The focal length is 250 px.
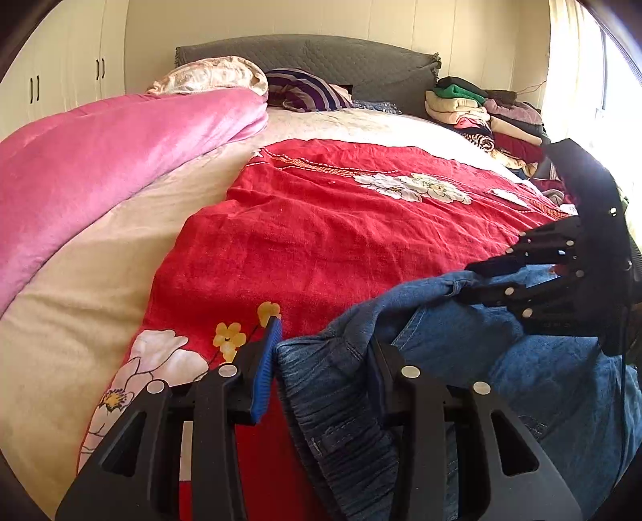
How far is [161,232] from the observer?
229 millimetres

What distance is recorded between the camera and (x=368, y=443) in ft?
0.271

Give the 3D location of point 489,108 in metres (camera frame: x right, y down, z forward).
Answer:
(1.188, -1.097, 1.156)

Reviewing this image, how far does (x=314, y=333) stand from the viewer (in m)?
0.152

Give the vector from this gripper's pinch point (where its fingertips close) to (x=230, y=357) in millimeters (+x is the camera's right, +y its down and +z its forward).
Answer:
(-56, 23, 9)

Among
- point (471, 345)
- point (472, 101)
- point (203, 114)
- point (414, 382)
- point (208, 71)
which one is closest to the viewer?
point (414, 382)

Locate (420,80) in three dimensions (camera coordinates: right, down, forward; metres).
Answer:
(0.788, -1.446, 1.416)

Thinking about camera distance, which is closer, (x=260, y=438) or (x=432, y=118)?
(x=260, y=438)

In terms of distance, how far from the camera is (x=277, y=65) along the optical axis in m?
1.388

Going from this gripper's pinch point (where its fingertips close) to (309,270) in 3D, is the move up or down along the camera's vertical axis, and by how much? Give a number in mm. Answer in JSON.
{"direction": "up", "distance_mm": 31}

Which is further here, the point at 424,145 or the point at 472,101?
the point at 472,101

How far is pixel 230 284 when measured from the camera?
0.163 meters

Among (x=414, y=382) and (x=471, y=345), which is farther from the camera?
(x=471, y=345)

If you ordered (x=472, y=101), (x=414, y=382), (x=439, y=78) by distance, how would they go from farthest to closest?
(x=439, y=78) > (x=472, y=101) > (x=414, y=382)

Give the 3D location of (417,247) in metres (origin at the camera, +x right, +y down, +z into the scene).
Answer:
(0.086, -0.015, 0.206)

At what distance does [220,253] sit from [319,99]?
4.260 ft

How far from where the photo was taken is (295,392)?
3.75 inches

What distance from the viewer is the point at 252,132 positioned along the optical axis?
61.9cm

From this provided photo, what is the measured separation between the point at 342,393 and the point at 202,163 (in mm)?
499

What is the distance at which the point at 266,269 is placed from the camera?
0.174 meters

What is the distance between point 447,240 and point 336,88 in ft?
5.418

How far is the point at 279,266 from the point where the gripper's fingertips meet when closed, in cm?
6.5

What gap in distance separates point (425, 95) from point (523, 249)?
198.8cm

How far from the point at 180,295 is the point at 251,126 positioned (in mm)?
620

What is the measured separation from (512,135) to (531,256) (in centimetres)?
175.2

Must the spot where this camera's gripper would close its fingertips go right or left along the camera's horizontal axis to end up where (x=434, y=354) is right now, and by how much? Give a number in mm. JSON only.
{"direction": "right", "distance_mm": 64}

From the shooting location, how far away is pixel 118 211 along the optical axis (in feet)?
0.940
